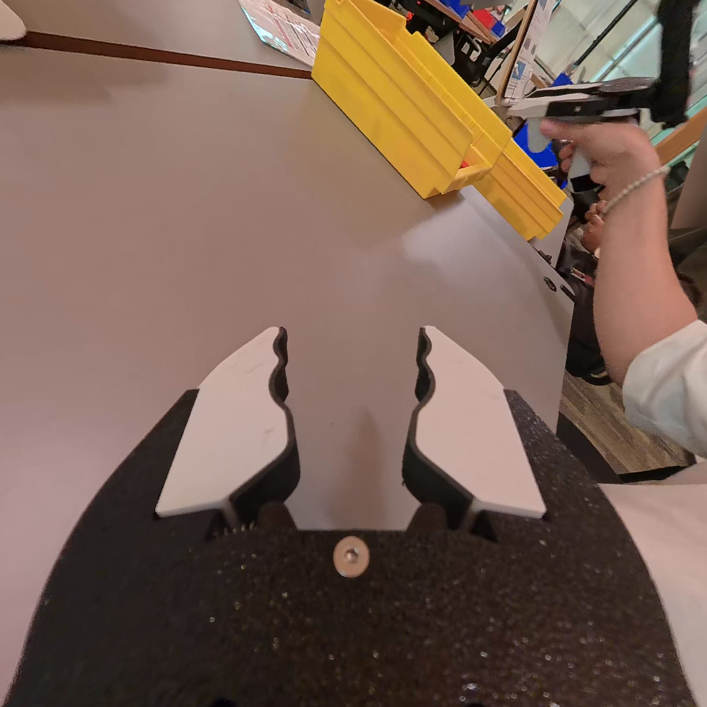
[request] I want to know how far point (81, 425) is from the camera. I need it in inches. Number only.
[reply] 5.8
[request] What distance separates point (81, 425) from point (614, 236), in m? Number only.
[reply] 0.577
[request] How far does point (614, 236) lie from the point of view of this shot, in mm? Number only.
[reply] 396
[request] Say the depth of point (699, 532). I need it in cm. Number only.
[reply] 20.8
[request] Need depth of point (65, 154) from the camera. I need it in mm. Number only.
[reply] 209
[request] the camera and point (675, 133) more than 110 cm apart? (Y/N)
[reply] Y.
